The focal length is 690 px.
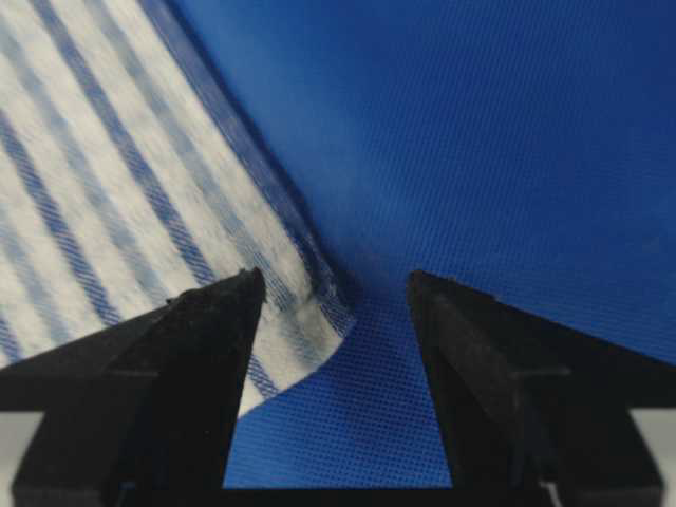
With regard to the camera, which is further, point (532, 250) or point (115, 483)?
point (532, 250)

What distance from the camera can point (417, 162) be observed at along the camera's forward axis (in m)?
0.19

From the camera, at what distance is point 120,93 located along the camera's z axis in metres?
0.20

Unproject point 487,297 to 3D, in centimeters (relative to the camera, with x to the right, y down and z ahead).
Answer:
(2.9, 0.6, 12.9)

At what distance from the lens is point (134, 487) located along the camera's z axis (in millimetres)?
83

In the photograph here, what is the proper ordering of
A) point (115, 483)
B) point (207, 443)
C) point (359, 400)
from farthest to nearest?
point (359, 400)
point (207, 443)
point (115, 483)

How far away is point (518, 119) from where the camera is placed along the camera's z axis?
0.19m

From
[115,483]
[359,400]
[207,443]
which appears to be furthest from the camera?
[359,400]

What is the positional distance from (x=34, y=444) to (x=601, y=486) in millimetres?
65

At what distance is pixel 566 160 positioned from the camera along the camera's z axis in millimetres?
186

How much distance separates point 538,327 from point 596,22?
120mm

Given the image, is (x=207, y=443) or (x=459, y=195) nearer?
(x=207, y=443)

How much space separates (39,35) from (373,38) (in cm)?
10.0

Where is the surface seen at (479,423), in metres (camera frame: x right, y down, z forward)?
(0.026, 0.029, 0.123)

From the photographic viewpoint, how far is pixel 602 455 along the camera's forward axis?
78mm

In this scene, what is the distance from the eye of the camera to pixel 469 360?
4.54 inches

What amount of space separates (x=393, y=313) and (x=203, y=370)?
0.08m

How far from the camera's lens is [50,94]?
203 millimetres

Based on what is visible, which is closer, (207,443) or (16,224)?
(207,443)

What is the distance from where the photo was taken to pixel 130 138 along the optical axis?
7.87 inches

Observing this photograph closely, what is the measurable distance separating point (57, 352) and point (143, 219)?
0.10 metres

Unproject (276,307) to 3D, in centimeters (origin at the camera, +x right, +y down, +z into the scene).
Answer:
(-1.5, 1.2, 18.4)
